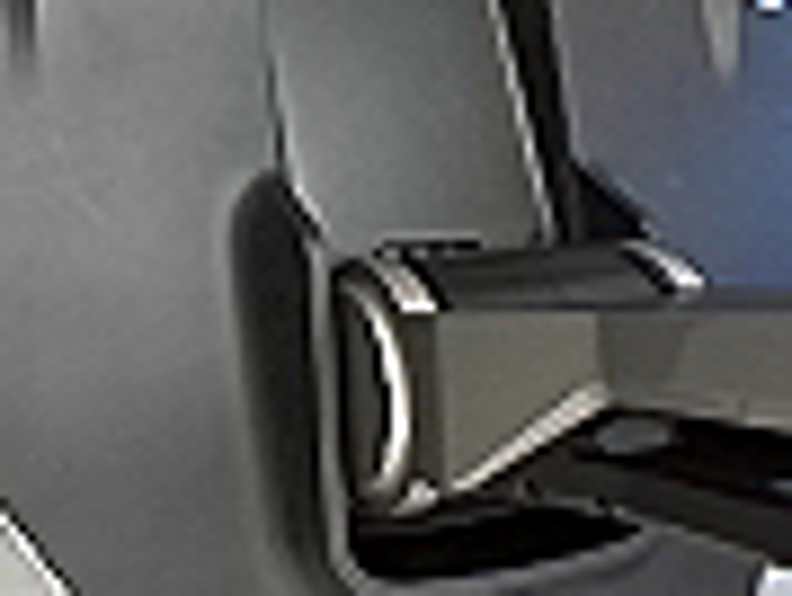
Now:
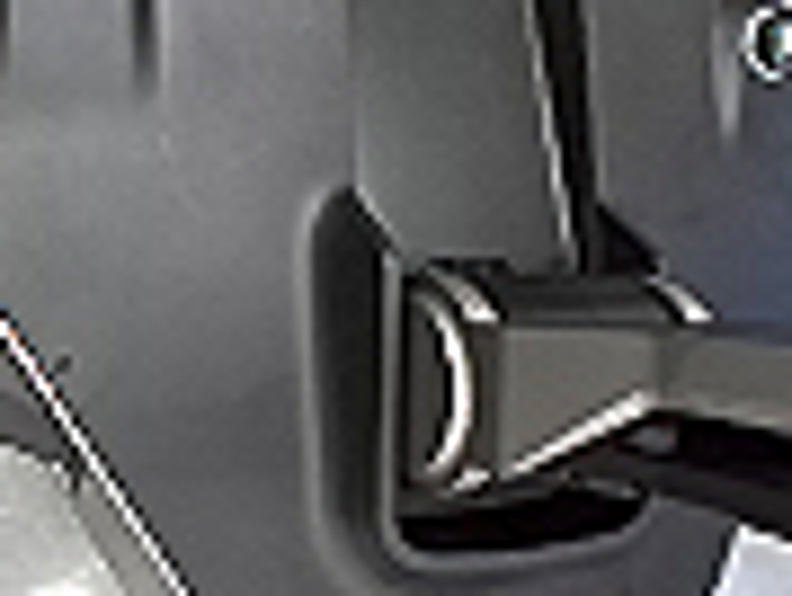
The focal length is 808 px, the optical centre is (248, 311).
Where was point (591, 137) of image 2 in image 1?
[562, 92]
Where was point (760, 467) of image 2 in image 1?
[757, 462]
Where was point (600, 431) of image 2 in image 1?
[551, 432]
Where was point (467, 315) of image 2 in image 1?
[400, 306]
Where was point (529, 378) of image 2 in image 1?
[466, 374]
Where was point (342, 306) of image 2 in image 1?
[271, 306]
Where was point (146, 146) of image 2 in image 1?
[33, 145]
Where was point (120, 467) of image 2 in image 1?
[21, 510]
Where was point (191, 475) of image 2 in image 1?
[107, 513]
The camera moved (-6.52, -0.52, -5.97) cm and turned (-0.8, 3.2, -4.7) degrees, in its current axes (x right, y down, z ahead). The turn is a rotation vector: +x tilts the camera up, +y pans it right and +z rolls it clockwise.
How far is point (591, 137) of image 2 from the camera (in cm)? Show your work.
In image 1: (562, 92)
Lens distortion: small
Corrected for the turn = (562, 92) rotated by (0.8, -3.2, 4.7) degrees = (529, 109)
Parallax in x = 529 - 591 = -62 px
Pixels from centre = 529 - 248 = 281 px
Depth = (focal length * move right - pixels from centre * move ahead) / parallax = (808 * (-6.52) - 281 * (-5.97)) / (-62) = (-5268.16 - (-1677.57)) / (-62) = -3590.59 / (-62) = 57.9 cm
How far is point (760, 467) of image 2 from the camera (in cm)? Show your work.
In image 1: (757, 462)
Lens distortion: small
Corrected for the turn = (757, 462) rotated by (0.8, -3.2, 4.7) degrees = (682, 484)
Parallax in x = 682 - 760 = -78 px
Pixels from centre = 682 - 248 = 434 px
Depth = (focal length * move right - pixels from centre * move ahead) / parallax = (808 * (-6.52) - 434 * (-5.97)) / (-78) = (-5268.16 - (-2590.98)) / (-78) = -2677.18 / (-78) = 34.3 cm
